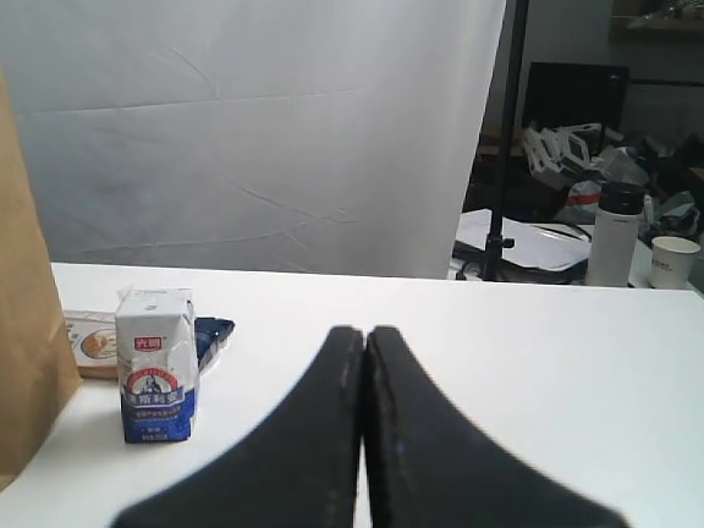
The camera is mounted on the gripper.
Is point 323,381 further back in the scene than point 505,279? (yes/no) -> no
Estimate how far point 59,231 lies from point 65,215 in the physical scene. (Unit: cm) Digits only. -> 3.5
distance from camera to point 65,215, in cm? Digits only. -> 109.9
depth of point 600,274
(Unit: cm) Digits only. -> 121.6
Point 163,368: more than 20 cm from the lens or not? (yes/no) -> yes
